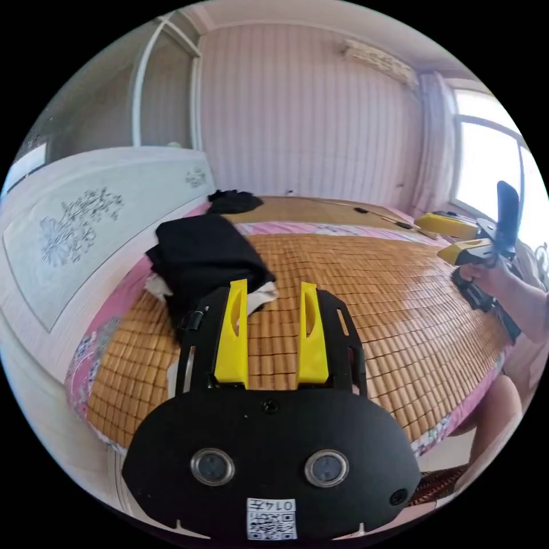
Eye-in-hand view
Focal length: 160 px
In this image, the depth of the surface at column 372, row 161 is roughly 140 centimetres.
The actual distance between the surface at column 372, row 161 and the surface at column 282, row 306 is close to 210 centimetres.
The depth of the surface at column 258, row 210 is 116 centimetres.
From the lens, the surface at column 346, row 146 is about 131 centimetres away.
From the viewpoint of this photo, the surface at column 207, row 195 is 135 centimetres away.
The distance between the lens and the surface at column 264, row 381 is 26 centimetres.
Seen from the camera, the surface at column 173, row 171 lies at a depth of 81 centimetres.
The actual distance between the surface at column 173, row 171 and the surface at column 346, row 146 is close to 172 centimetres.
